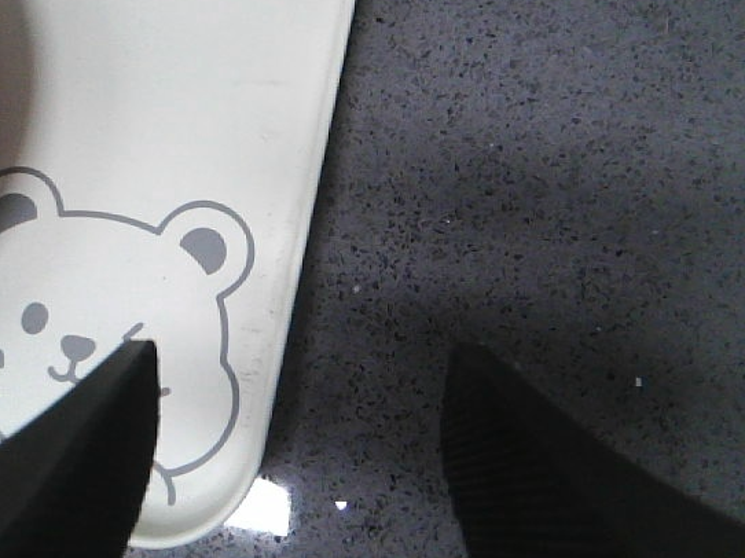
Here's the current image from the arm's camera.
Say the move that gets the fingers lined up with the tray at 171,47.
1: left 47 millimeters, up 40 millimeters 2: right 47 millimeters, down 40 millimeters 3: left 47 millimeters, down 40 millimeters 4: right 47 millimeters, up 40 millimeters

1

What forward distance along the tool axis separates the fingertips from the tray at 171,47?
1: 156 millimeters 2: 247 millimeters

1

